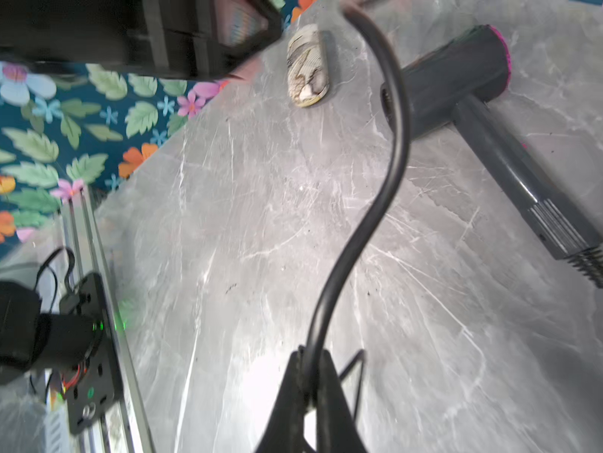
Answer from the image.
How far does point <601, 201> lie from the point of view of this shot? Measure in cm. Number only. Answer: 22.9
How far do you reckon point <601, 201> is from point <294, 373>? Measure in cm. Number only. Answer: 32.1
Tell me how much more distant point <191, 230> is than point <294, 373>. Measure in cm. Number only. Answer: 30.9
